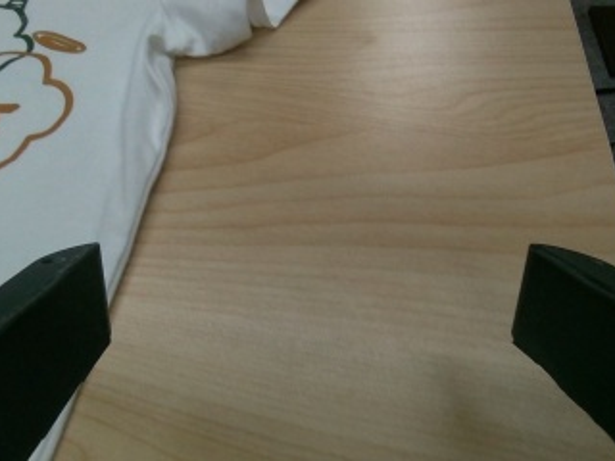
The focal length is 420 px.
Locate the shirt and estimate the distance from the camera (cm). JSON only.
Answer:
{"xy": [14, 145], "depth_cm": 17.8}

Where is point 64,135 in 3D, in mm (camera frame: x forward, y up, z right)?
(179, 43, -110)

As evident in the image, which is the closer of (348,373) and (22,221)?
(348,373)

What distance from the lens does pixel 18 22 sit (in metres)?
0.23

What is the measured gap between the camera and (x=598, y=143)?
16.5 cm

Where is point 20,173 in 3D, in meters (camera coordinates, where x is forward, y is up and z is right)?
(0.168, 0.024, -0.122)

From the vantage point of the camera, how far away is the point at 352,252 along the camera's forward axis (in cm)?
14.4

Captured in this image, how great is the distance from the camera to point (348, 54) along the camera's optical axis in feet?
0.66

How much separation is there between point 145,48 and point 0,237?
4.34 inches

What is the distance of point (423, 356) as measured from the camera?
125mm

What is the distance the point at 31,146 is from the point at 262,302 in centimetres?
13.1

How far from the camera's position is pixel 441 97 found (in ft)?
0.60

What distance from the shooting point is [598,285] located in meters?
0.07

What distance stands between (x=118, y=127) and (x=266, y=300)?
0.11 m

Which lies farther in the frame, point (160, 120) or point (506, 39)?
point (506, 39)

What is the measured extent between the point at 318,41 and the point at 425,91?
0.06 m

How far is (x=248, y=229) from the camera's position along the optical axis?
15.1 centimetres

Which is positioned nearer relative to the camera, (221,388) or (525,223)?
(221,388)
